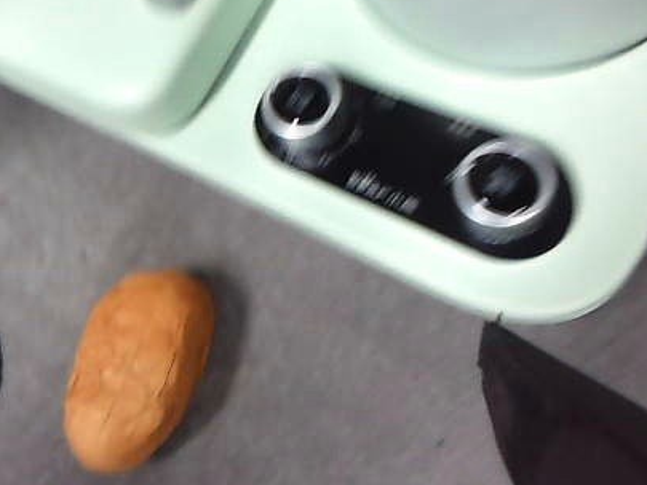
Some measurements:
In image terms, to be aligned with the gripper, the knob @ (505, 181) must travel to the left.
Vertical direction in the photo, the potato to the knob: up.
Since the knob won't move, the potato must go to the right in the image to meet it.
